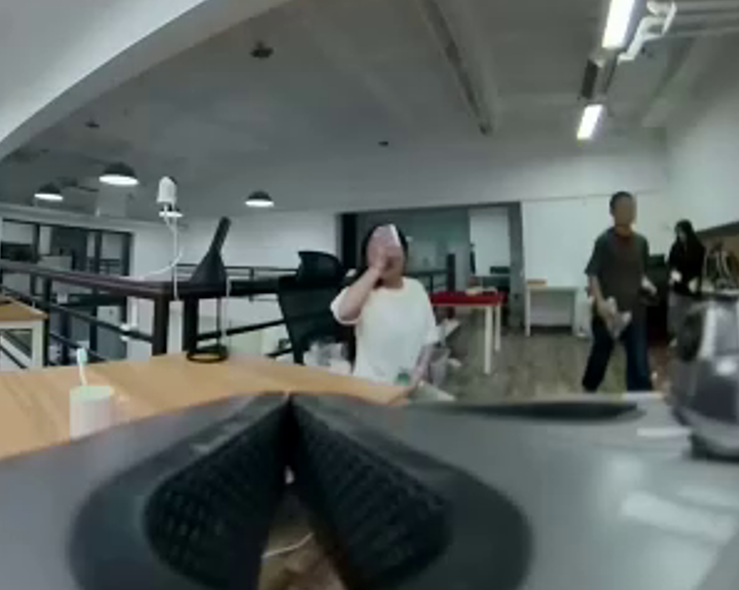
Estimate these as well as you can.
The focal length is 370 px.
Operator: So is point (561, 240) further from the camera than 10 m, would you say?
Robot: No
Operator: Need depth of the cup seen at (90, 409) from the camera.
Robot: It's roughly 0.54 m from the lens.
Operator: camera to point (491, 36) distance pls
Robot: It's roughly 3.28 m from the lens.
Operator: What depth does the camera see point (466, 165) at?
Robot: 5.66 m from the camera.
Operator: Point (217, 58) — depth?
Robot: Roughly 3.16 m.
Operator: From this vantage point, how far off is point (483, 150)?
Robot: 5.63 m or so.
Operator: Would point (478, 220) be more than 4 m from the camera in this shot?
Robot: Yes
Operator: Point (464, 145) — depth?
Robot: 5.65 m from the camera.
